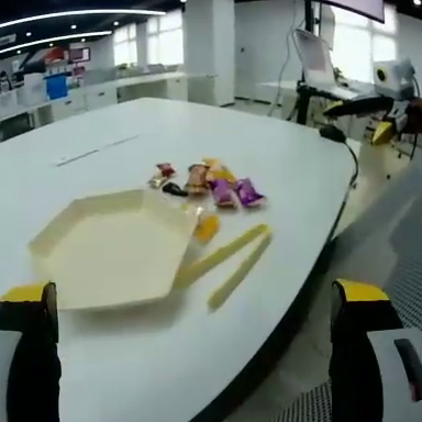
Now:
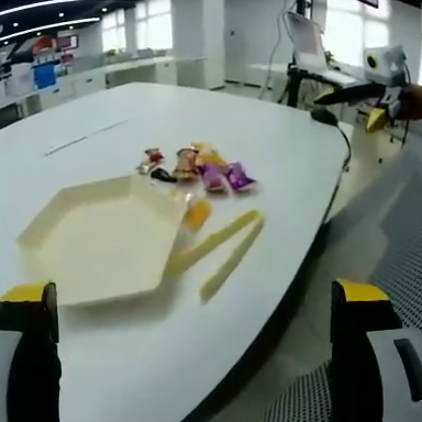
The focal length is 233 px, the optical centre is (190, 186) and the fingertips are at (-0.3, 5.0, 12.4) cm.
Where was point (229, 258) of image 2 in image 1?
[237, 270]
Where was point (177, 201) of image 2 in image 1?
[188, 215]
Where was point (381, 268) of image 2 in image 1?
[388, 284]
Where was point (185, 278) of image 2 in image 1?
[193, 288]
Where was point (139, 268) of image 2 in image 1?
[148, 278]
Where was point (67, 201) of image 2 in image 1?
[79, 211]
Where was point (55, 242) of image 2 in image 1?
[64, 249]
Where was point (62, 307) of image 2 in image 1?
[68, 310]
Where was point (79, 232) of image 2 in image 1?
[90, 241]
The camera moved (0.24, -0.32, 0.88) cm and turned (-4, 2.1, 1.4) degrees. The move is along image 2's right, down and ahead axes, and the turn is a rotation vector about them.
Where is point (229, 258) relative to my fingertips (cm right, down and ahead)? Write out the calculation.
In image 1: (237, 270)
Lens distortion: small
Without the rotation = (237, 270) rotated by (4, -2.1, -1.4) degrees = (229, 251)
Shift in y = 251 - 258 = -7 px, too small to triangulate
Depth ≈ 25.2 cm
Right of the camera ≈ 4.4 cm
Down from the camera ≈ 8.1 cm
Offset = (right, down, depth) - fingertips = (4.4, 8.1, 25.2) - (-0.3, 5.0, 12.4) = (4.7, 3.1, 12.8) cm
Between the fingers? no
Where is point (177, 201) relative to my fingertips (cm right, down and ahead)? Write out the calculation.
In image 1: (188, 215)
Lens distortion: small
Without the rotation = (188, 215) rotated by (4, -2.1, -1.4) degrees = (180, 199)
Shift in x = 180 - 177 = 3 px, too small to triangulate
Depth ≈ 28.7 cm
Right of the camera = (x - centre x) · depth / focal length = (177 - 190) · 28.7 / 233 = -1.6 cm
Down from the camera = (y - centre y) · depth / focal length = (201 - 186) · 28.7 / 233 = 1.8 cm
Offset = (right, down, depth) - fingertips = (-1.6, 1.8, 28.7) - (-0.3, 5.0, 12.4) = (-1.3, -3.2, 16.3) cm
Between the fingers? no
